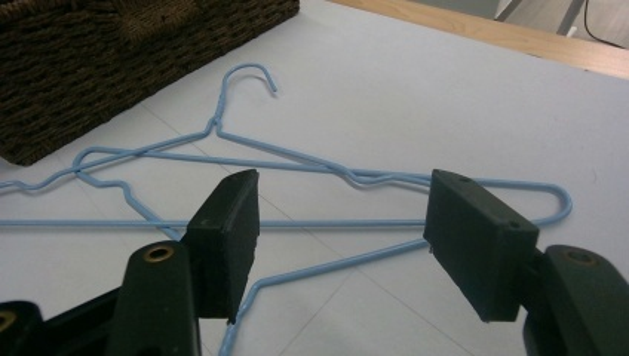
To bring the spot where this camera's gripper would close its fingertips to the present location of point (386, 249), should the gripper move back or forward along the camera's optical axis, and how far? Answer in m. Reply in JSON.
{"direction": "forward", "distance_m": 0.095}

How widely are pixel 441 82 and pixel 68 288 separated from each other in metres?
0.349

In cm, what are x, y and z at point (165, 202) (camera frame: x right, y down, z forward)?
(-11.6, 2.0, 25.2)

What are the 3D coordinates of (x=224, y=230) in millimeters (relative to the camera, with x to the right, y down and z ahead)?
(-20, 12, 71)

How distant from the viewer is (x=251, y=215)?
0.090 m

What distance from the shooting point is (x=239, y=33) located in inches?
15.36

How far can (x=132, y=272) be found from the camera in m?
0.062

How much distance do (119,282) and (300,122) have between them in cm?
18.8

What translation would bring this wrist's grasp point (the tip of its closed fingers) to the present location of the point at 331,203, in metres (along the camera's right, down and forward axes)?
(0.004, 0.013, 0.124)

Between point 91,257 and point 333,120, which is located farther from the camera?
point 333,120

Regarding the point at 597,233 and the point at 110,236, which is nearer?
the point at 597,233

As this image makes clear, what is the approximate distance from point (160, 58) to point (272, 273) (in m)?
0.266

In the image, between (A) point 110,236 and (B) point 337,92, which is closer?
(A) point 110,236

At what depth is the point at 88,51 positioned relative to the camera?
11.23 inches

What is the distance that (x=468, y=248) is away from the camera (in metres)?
0.081

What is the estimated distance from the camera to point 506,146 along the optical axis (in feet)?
0.837

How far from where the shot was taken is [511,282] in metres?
0.072

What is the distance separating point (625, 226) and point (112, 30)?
0.421 metres

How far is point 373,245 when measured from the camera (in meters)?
0.212

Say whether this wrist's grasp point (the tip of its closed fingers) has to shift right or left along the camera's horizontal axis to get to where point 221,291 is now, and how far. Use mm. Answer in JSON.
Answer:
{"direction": "left", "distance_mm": 30}

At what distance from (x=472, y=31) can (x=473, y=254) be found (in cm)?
42.3

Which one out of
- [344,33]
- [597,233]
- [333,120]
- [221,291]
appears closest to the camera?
[221,291]

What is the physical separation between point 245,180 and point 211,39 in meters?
0.333

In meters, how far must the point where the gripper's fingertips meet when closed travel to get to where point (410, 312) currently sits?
0.109

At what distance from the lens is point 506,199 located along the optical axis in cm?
22.5

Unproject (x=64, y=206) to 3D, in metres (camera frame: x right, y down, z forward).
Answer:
(-0.202, 0.024, 0.259)

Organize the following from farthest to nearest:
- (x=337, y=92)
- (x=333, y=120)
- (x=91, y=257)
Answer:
(x=337, y=92) > (x=333, y=120) > (x=91, y=257)
